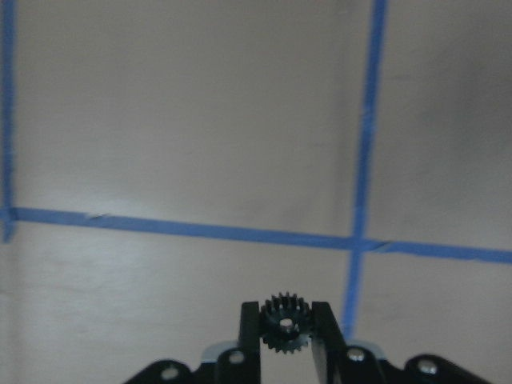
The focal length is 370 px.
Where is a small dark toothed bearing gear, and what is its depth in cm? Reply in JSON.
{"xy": [285, 316], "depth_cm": 14.2}
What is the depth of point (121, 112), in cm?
25.2
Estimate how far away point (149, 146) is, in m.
0.255
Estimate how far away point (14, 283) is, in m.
0.267
